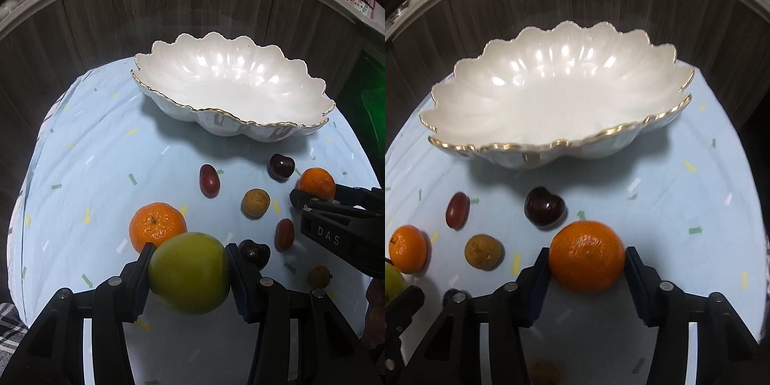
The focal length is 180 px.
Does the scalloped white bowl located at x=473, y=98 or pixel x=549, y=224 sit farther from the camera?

the scalloped white bowl located at x=473, y=98

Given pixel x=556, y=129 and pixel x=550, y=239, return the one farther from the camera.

pixel x=556, y=129

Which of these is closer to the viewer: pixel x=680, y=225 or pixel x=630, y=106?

pixel x=680, y=225

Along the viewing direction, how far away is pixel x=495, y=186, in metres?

approximately 0.153 metres

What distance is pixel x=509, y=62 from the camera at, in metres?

approximately 0.214 metres

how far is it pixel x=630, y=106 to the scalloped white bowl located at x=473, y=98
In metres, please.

approximately 0.195 metres

